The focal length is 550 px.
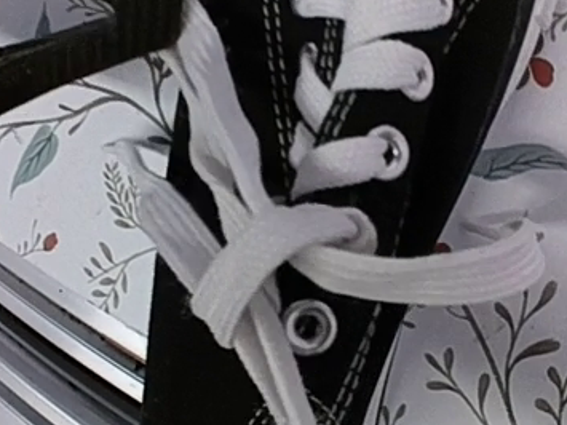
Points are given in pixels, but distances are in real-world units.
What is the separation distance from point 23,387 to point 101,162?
0.332ft

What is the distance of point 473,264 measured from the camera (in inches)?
3.78

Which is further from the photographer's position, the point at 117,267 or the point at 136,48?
the point at 117,267

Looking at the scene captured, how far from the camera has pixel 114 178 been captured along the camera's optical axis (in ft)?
0.583

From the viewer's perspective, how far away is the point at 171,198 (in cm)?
12.2

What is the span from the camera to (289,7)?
11.8cm

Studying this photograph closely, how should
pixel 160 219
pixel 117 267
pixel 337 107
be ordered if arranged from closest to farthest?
pixel 337 107
pixel 160 219
pixel 117 267

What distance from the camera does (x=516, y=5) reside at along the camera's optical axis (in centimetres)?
10.1

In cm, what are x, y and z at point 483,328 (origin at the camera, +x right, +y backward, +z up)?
(5.3, -13.6, -3.1)

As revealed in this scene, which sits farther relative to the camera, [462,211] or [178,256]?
[462,211]

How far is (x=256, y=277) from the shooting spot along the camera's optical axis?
9.0 cm

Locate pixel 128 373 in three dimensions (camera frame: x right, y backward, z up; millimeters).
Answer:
(-55, -180, -56)

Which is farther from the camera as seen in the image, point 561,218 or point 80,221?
point 80,221

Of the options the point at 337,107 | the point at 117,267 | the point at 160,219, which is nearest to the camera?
the point at 337,107

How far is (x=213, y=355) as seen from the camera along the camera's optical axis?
0.127 m

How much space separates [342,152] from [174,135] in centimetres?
5.7

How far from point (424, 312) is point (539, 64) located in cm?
7.3

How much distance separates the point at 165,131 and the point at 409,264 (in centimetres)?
10.3

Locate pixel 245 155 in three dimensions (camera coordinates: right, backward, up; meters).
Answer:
(-0.007, -0.102, 0.011)

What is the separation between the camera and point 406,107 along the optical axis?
0.309ft

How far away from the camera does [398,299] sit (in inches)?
3.70

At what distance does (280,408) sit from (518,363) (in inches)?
2.84

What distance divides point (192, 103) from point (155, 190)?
2.3 cm
